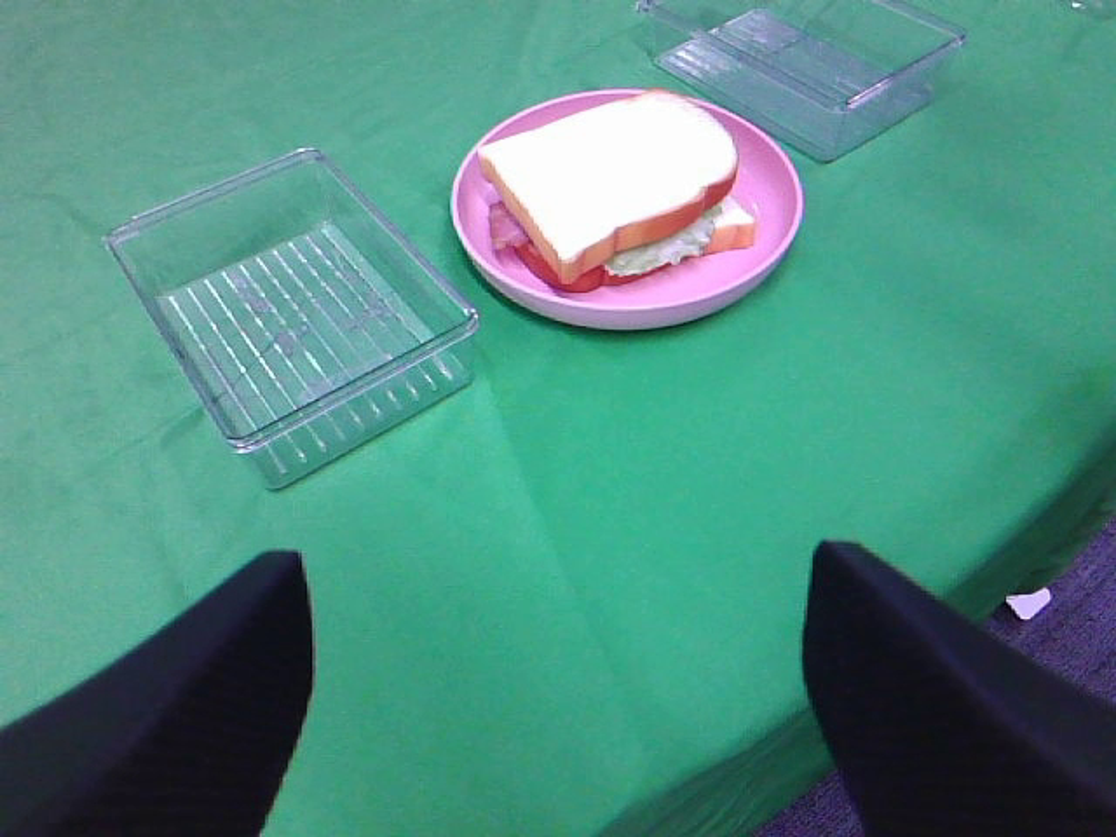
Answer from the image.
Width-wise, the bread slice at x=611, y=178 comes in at 14 centimetres.
